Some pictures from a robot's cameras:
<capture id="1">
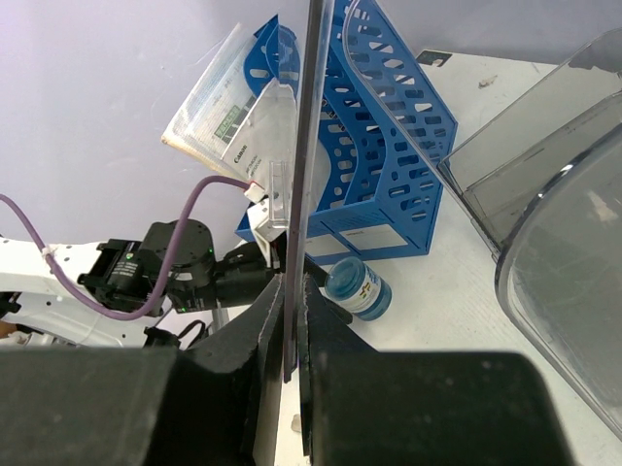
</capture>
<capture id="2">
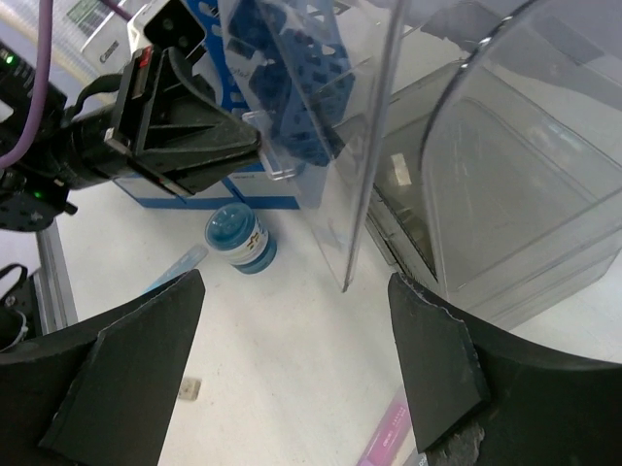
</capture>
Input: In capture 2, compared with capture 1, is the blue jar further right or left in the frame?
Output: Left.
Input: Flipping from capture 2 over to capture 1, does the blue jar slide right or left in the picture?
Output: Right.
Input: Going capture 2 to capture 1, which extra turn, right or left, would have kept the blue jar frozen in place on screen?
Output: Right.
